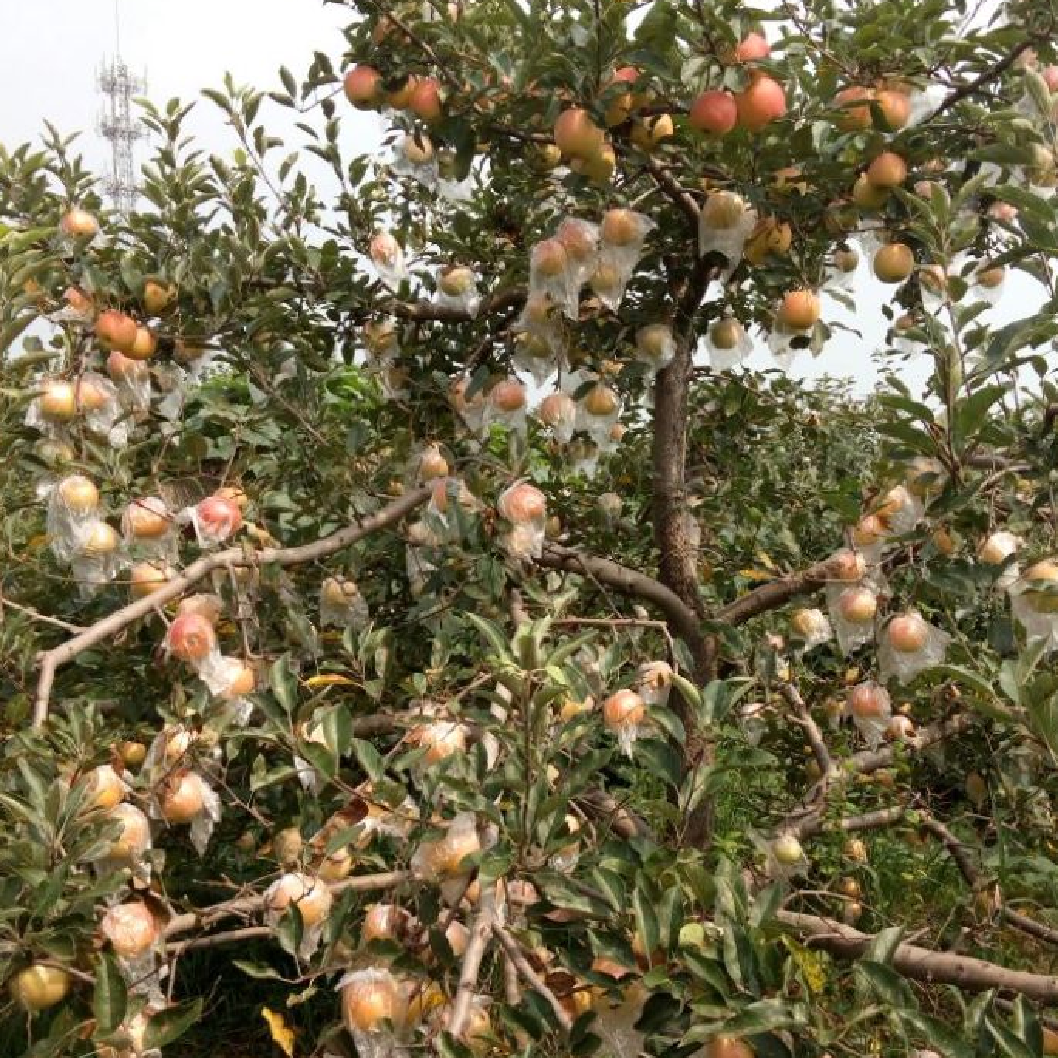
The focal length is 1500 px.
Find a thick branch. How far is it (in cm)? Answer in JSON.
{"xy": [196, 575], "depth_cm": 221.1}
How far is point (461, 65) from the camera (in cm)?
256.5
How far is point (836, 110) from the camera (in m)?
2.307
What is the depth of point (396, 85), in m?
2.566
